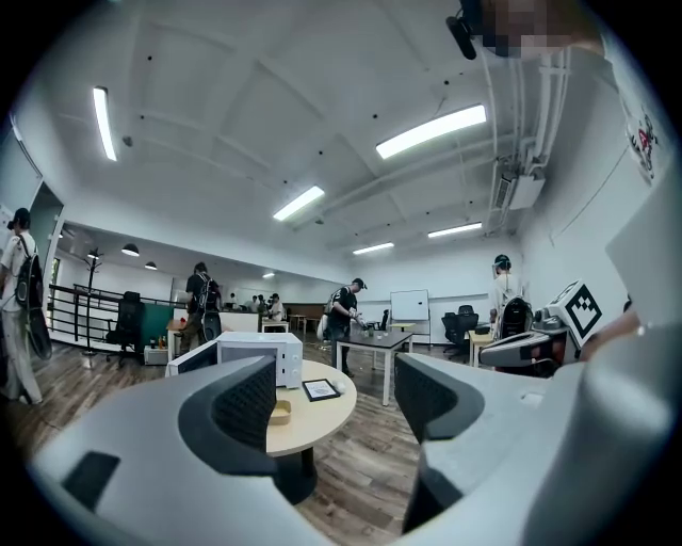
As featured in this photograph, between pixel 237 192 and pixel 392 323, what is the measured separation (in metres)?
5.76

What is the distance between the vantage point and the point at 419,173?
7.902 feet

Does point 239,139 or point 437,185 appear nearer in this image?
point 239,139

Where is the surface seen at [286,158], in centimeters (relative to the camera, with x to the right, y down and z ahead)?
(-96.3, -213.4, 249.0)

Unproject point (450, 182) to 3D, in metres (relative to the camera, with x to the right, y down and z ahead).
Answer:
(2.251, -1.869, 2.620)

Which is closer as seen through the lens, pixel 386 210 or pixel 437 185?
pixel 437 185

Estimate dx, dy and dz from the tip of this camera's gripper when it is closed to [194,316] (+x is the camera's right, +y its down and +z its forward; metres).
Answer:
(-1.819, 0.463, 1.480)

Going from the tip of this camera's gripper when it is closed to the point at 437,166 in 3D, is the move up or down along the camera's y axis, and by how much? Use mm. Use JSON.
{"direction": "up", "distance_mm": 1903}

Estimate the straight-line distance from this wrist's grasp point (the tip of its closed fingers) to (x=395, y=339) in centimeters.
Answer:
230.2

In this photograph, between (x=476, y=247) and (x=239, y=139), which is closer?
(x=239, y=139)

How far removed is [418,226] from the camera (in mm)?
3794

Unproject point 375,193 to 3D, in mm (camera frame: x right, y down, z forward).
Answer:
(727, -1619, 2956)

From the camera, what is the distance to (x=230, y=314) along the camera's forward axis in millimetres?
3020

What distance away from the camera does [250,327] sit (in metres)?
3.30

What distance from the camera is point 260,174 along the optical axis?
2790 mm

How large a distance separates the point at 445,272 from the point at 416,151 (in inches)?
139.37

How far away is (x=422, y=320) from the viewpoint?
4444mm

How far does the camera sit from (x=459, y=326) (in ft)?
9.25

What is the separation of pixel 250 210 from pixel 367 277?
4.33 m

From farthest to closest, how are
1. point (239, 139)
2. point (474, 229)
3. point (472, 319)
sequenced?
point (474, 229) → point (472, 319) → point (239, 139)

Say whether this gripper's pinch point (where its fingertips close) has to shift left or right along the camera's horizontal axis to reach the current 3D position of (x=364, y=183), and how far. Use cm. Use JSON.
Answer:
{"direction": "right", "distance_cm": 52.8}

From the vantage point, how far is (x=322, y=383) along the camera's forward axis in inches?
31.83

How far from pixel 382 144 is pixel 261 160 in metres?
2.26

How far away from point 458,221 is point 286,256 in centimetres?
459.1

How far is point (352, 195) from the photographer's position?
10.625 ft

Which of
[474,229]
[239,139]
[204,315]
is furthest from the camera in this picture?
[474,229]

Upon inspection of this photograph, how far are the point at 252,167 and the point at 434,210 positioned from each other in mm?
4210
